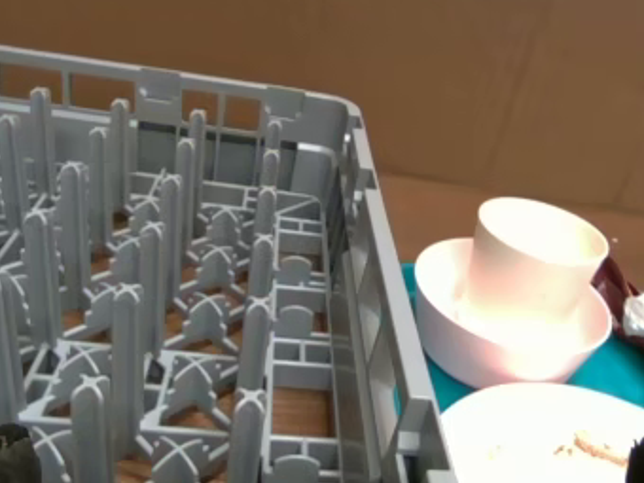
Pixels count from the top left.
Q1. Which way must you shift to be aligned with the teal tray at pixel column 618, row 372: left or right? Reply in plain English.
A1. To reach the teal tray at pixel column 618, row 372, the hand has to go right.

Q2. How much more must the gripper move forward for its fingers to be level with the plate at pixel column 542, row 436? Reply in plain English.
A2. Counting only the direction the gripper points, the plate at pixel column 542, row 436 is ahead of the jaw tips by 18 cm.

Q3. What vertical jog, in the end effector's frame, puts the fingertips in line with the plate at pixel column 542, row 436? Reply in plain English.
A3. For the arm to point straight at the plate at pixel column 542, row 436, its up/down shift in the tool frame is 16 cm down.

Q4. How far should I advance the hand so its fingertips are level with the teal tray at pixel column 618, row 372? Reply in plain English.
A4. The approach-axis offset between the TCP and the teal tray at pixel column 618, row 372 is 25 cm.

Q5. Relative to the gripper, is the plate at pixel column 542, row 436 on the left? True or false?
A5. false

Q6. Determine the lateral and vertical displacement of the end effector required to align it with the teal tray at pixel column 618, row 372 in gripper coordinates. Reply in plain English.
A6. The sideways and vertical offset from the gripper's axis to the teal tray at pixel column 618, row 372 is 18 cm right and 18 cm down.

